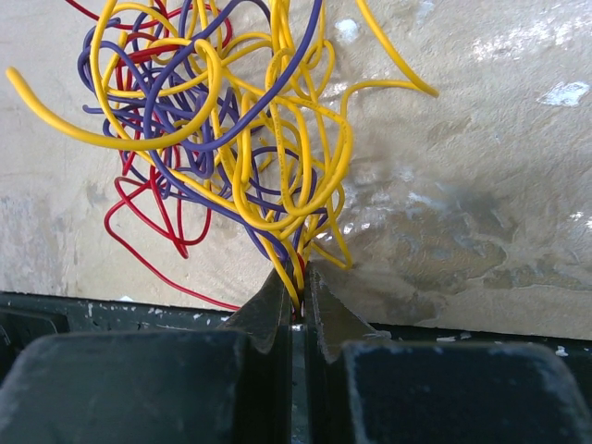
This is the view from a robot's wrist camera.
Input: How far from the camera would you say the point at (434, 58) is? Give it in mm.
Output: Around 112 mm
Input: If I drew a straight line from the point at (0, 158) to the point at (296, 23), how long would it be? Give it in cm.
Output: Around 28.4 cm
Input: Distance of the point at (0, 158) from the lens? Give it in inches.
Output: Around 11.3 in
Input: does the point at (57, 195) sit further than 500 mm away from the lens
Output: No
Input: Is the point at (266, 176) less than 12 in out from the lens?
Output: Yes
